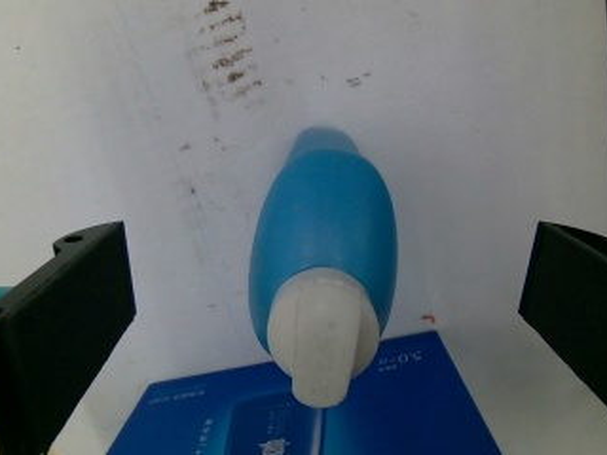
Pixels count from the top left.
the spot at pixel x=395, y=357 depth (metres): 0.31
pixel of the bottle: x=323, y=243
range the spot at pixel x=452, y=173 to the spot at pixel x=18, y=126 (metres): 0.31
